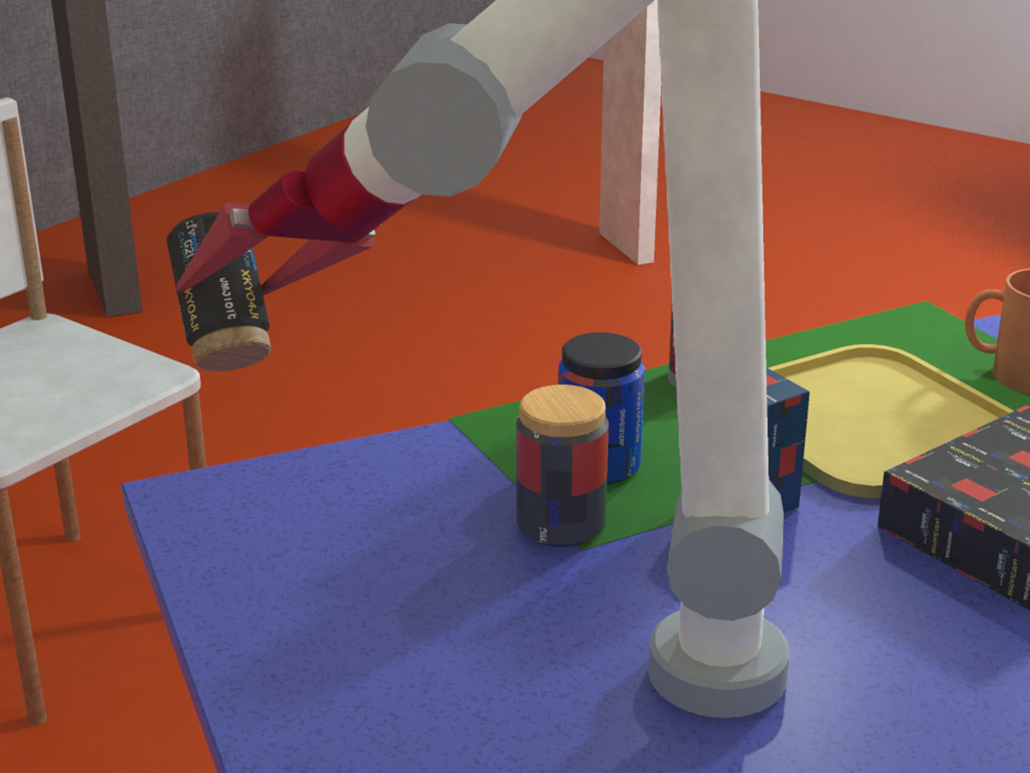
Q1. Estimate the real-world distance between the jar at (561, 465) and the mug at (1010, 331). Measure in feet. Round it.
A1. Straight line: 2 ft.

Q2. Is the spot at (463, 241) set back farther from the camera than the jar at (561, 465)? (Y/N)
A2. Y.

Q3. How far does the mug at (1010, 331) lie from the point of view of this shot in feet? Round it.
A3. About 6 ft.

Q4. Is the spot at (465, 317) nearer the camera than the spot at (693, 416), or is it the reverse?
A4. The spot at (693, 416) is closest.

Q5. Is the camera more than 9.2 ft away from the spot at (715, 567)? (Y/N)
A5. N.

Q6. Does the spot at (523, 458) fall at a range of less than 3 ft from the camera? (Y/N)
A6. N.

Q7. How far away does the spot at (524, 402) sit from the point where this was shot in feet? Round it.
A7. It's roughly 5 ft from the lens.

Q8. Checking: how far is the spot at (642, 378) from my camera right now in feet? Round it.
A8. Its depth is about 5 ft.

